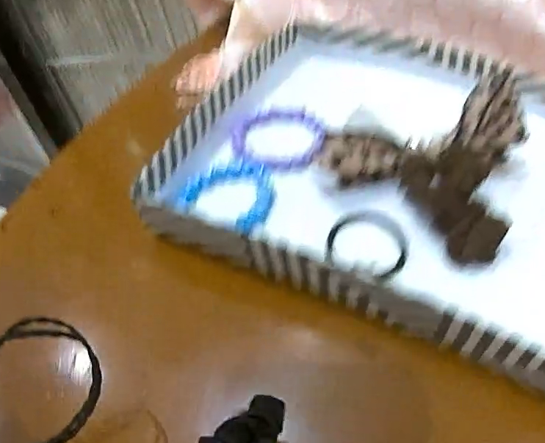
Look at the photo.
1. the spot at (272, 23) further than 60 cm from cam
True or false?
False.
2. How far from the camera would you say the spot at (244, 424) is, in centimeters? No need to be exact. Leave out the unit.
12
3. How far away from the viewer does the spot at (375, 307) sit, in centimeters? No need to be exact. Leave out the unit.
21
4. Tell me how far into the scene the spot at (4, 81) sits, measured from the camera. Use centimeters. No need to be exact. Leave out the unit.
112
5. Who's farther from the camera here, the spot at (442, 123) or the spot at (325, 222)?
spot at (442, 123)
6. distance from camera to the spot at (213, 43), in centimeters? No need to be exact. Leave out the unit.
46
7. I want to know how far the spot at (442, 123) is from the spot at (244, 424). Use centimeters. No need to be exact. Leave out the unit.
26
